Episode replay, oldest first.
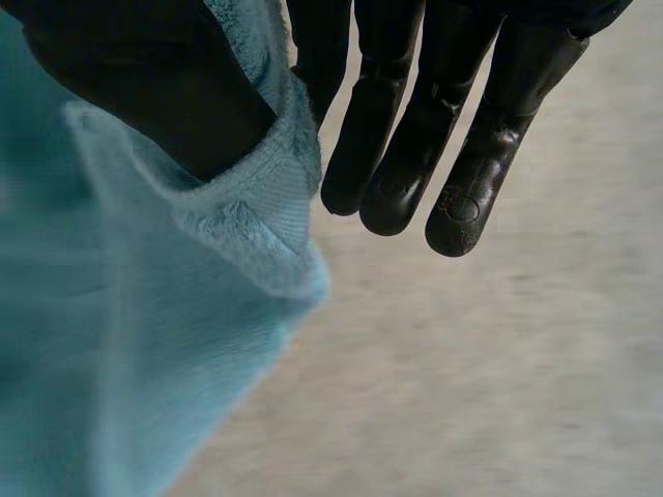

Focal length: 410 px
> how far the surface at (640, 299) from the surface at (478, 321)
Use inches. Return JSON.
{"result_in": 9.6}
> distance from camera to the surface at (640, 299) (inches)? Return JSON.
{"result_in": 23.2}
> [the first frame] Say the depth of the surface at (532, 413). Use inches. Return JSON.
{"result_in": 23.0}
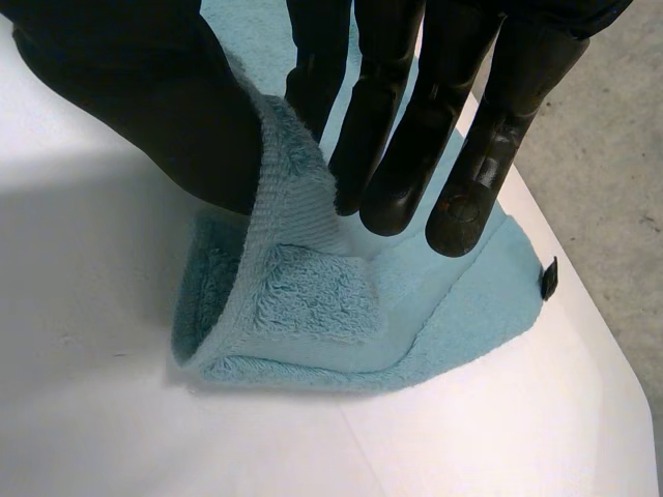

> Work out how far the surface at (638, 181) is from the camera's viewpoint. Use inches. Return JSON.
{"result_in": 20.9}
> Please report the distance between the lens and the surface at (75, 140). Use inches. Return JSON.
{"result_in": 5.5}
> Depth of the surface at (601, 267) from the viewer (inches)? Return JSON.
{"result_in": 22.8}
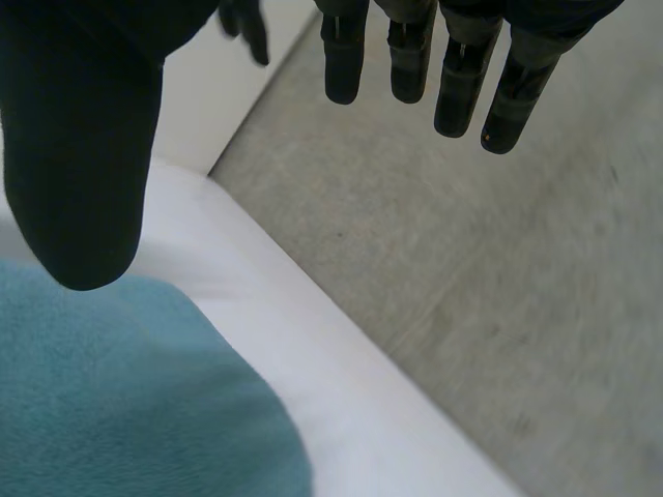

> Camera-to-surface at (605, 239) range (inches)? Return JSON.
{"result_in": 21.9}
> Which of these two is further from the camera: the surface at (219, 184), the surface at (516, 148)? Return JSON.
{"result": "surface at (219, 184)"}
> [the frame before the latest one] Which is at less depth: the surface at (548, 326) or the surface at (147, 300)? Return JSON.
{"result": "surface at (147, 300)"}
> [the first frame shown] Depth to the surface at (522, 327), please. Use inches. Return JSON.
{"result_in": 23.0}
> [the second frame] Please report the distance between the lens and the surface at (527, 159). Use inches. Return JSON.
{"result_in": 23.6}
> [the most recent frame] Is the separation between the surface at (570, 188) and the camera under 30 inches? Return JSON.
{"result": true}
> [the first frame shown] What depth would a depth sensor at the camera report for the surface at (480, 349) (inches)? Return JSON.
{"result_in": 22.8}
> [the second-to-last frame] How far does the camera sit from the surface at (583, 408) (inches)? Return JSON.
{"result_in": 14.3}
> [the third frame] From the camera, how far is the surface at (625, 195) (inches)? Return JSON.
{"result_in": 21.8}
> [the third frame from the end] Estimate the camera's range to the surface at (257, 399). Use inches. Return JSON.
{"result_in": 21.6}
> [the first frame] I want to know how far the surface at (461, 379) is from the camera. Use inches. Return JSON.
{"result_in": 22.7}
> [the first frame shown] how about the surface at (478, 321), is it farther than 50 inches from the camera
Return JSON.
{"result": false}
